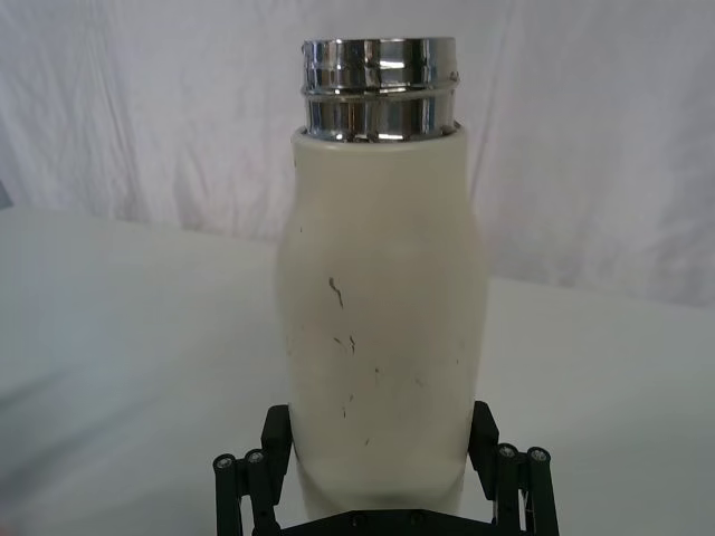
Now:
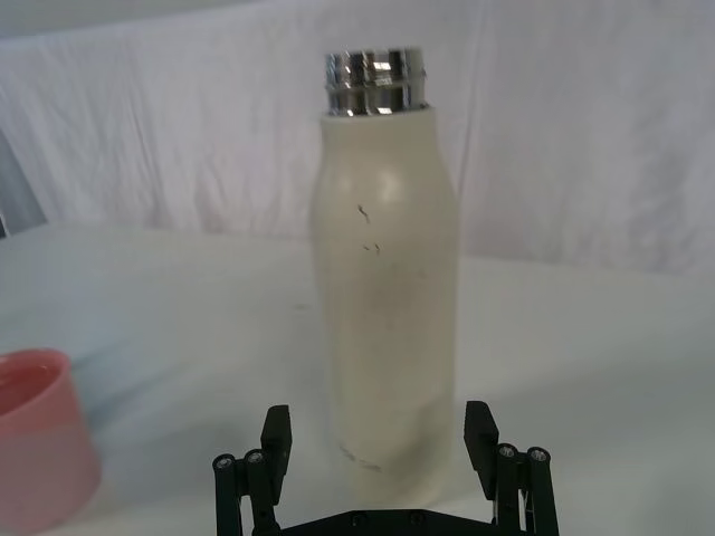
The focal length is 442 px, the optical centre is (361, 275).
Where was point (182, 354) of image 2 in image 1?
[137, 392]
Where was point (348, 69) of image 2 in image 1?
moved
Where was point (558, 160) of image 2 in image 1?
[586, 173]
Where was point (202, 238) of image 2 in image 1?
[178, 236]
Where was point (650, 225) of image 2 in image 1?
[686, 253]
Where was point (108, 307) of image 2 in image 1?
[59, 320]
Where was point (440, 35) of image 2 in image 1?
[461, 19]
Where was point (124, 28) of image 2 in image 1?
out of view
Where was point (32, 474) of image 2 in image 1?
out of view
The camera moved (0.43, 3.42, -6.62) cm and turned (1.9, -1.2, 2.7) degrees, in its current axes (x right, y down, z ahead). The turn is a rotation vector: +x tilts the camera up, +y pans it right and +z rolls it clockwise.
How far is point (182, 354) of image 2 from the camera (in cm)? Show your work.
Match in image 1: (137, 392)
Lens distortion: small
Without the rotation = (137, 392) rotated by (-1.9, 1.2, -2.7) degrees = (152, 417)
Shift in y = 417 − 354 = 63 px
Pixels from centre = 417 − 275 = 142 px
Depth = (focal length × move down − pixels from centre × move ahead) ÷ shift = (442 × 3.42 − 142 × (-6.62)) ÷ 63 = (1511.64 − (-940.04)) ÷ 63 = 2451.68 ÷ 63 = 38.9 cm
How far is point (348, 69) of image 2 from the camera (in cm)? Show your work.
Match in image 1: it moved, so can't triangulate
Estimated depth ≈ 16.2 cm
